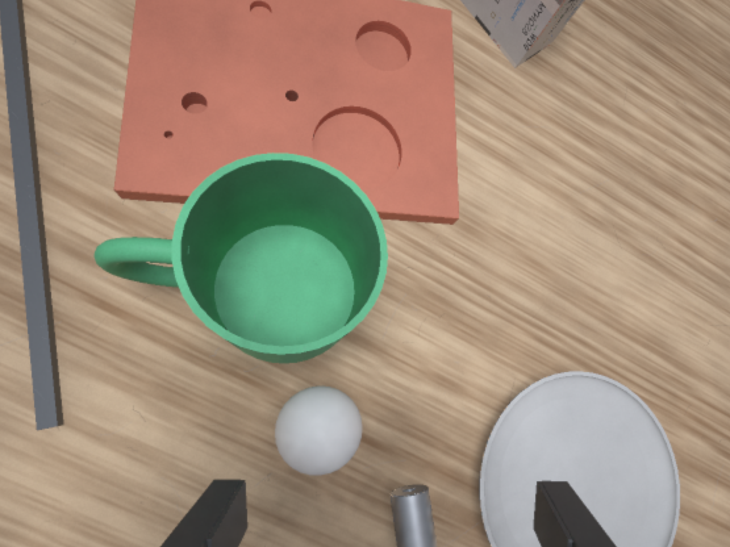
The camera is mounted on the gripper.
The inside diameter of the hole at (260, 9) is 1.3 cm.
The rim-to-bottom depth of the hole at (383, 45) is 0.9 cm.
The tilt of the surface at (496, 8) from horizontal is 90°.
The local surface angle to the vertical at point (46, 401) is 90°.
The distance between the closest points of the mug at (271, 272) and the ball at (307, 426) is 1.4 cm.
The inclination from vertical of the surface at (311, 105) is 90°.
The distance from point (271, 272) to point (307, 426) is 9.1 cm.
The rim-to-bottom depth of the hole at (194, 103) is 1.1 cm.
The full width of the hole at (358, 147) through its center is 5.4 cm.
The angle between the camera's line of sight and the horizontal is 73°.
